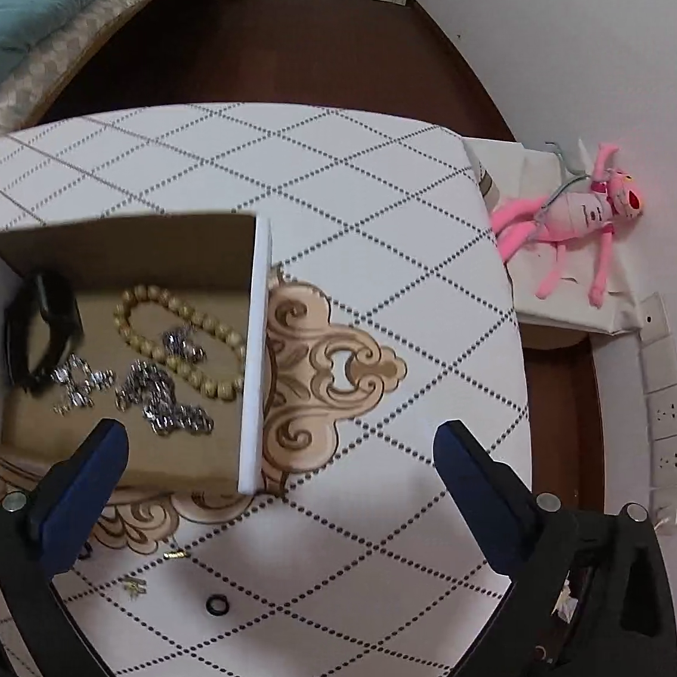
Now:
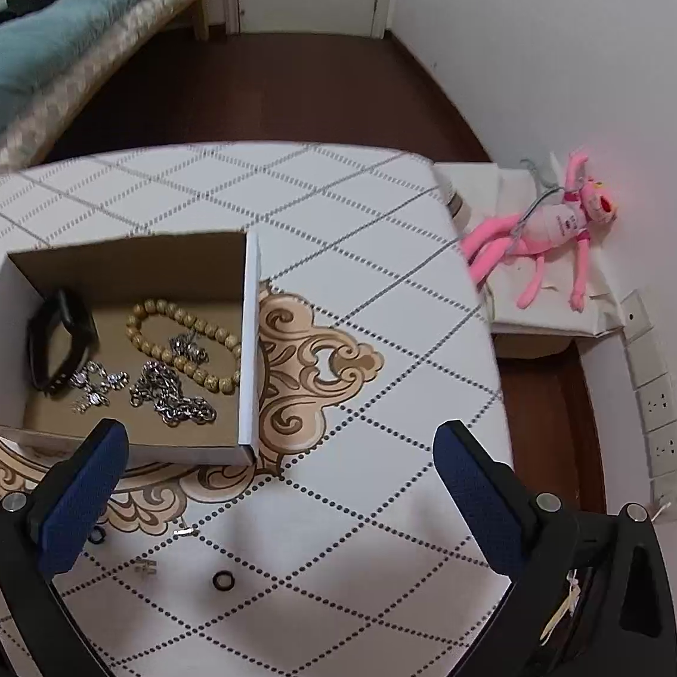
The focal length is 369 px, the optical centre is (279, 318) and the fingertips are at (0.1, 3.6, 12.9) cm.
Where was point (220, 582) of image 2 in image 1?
[213, 606]
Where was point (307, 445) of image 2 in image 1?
[316, 464]
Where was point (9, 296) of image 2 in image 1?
out of view
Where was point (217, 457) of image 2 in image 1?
[213, 475]
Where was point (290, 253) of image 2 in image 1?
[305, 234]
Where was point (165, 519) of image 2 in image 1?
[155, 538]
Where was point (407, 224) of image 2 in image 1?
[438, 207]
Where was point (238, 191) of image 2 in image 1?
[247, 157]
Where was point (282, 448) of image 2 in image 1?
[287, 466]
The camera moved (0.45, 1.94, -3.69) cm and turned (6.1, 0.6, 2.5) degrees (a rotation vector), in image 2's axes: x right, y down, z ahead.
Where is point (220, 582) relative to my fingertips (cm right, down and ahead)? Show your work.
Match in image 1: (213, 606)
Lens distortion: too large to triangulate
Depth ≈ 17.1 cm
Right of the camera ≈ -3.4 cm
Down from the camera ≈ 15.3 cm
Offset = (right, down, depth) − fingertips = (-3.4, 15.3, 17.1) − (0.1, 3.6, 12.9) = (-3.5, 11.7, 4.2) cm
Would the fingertips close on that exact spot? no
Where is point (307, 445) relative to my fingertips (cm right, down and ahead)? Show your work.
Match in image 1: (316, 464)
Lens distortion: small
Corrected for the turn = (316, 464) rotated by (-6.1, -0.6, -2.5) degrees = (321, 510)
Parallax in y = 510 − 445 = 65 px
Pixels from centre = 510 − 318 = 192 px
Depth = (focal length × move down − pixels from centre × move ahead) ÷ parallax = (369 × 1.94 − 192 × (-3.69)) ÷ 65 = (715.86 − (-708.48)) ÷ 65 = 1424.34 ÷ 65 = 21.9 cm
Right of the camera ≈ 1.7 cm
Down from the camera ≈ 7.9 cm
Offset = (right, down, depth) − fingertips = (1.7, 7.9, 21.9) − (0.1, 3.6, 12.9) = (1.6, 4.3, 9.0) cm
Would the fingertips close on that exact spot? no
